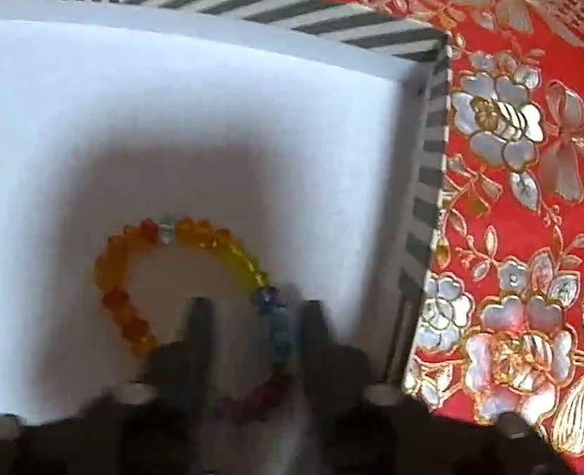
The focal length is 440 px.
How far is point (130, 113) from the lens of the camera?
0.553 ft

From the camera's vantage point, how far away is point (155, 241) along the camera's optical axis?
14.9 cm

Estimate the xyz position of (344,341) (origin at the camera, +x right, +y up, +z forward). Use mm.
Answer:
(18, -34, 140)

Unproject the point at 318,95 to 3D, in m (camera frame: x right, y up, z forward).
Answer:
(0.012, 0.059, 0.173)

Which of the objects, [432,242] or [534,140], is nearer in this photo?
[432,242]

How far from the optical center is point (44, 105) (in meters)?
0.171

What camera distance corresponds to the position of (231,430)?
0.421ft

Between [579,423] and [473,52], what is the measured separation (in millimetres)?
174

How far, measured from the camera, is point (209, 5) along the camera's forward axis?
0.162 meters

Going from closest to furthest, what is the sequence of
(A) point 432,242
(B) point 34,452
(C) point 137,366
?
(B) point 34,452
(A) point 432,242
(C) point 137,366

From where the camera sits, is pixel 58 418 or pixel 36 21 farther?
pixel 36 21

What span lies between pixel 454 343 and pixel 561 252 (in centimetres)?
6.2

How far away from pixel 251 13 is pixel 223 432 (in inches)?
6.25

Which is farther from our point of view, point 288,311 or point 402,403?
point 288,311

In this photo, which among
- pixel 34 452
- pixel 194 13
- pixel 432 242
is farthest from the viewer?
pixel 194 13

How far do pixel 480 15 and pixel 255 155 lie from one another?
0.152 meters

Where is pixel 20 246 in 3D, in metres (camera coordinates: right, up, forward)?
(-0.107, -0.005, 0.148)

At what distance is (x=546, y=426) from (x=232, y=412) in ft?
0.379

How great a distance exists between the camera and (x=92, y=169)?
0.160 m

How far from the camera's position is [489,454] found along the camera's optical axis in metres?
0.071

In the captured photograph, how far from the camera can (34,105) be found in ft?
0.560

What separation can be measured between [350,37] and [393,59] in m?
0.020

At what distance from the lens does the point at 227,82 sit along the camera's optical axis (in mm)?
174
